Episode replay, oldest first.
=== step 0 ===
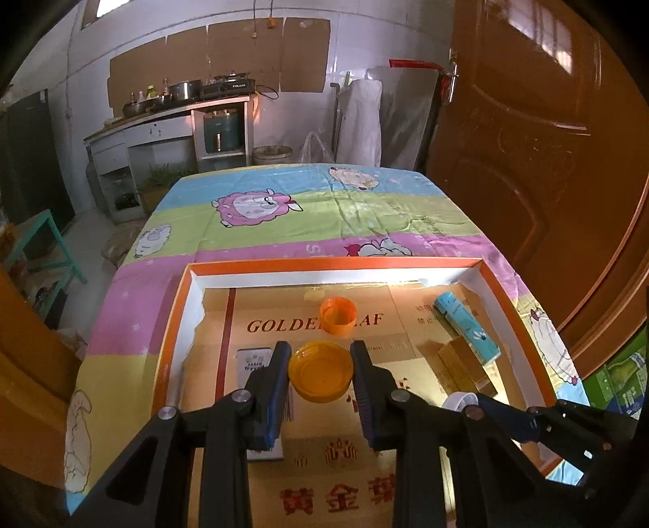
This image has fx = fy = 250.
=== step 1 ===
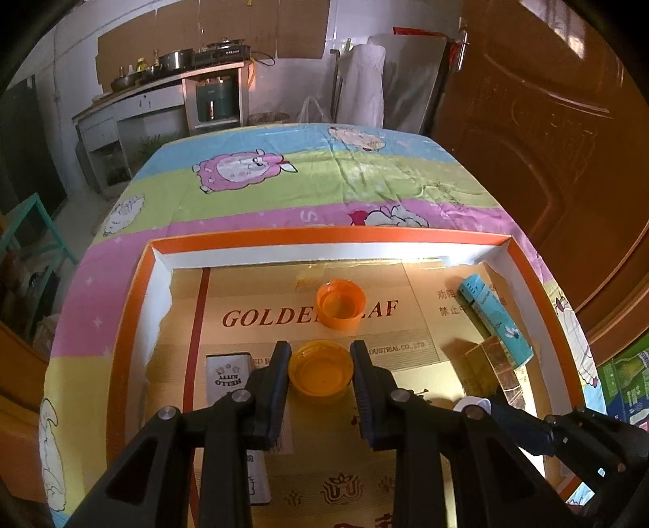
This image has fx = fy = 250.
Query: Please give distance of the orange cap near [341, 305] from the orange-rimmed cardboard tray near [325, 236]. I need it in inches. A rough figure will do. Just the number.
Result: 2
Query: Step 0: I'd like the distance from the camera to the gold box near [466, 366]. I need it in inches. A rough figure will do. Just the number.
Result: 6
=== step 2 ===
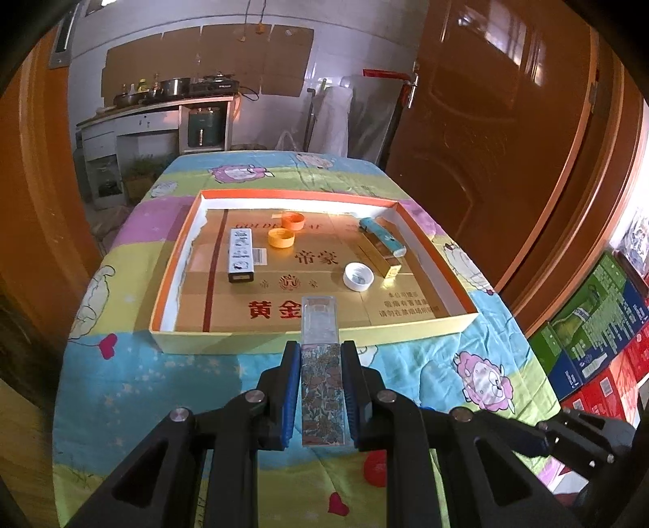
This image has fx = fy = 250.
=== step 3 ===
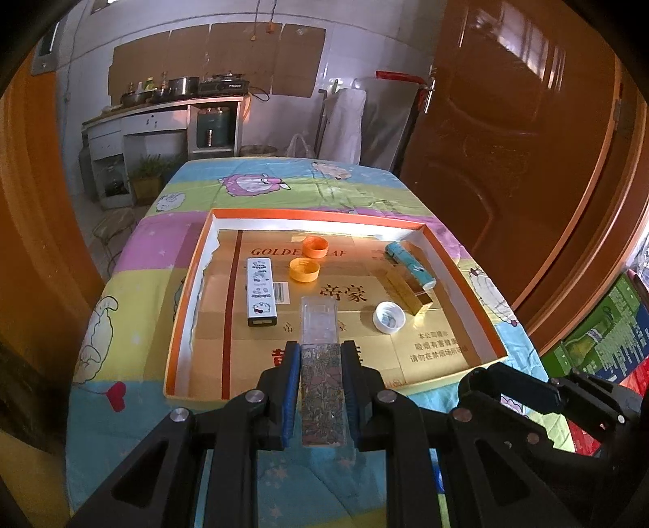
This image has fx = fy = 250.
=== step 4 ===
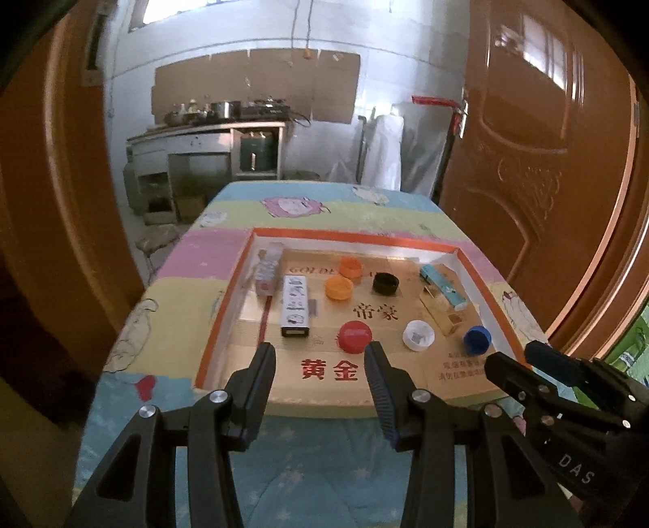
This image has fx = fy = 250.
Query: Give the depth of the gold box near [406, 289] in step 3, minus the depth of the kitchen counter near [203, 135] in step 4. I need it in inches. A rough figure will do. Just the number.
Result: -40
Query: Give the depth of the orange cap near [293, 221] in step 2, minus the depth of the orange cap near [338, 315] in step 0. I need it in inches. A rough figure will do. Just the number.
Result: 5
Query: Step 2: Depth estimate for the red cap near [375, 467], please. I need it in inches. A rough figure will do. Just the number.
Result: 5
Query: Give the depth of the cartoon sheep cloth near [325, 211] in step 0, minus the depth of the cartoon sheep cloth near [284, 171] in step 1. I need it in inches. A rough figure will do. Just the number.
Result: 3
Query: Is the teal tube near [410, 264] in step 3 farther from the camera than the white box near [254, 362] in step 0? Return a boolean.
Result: True
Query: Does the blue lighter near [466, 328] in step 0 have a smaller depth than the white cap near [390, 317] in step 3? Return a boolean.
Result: True
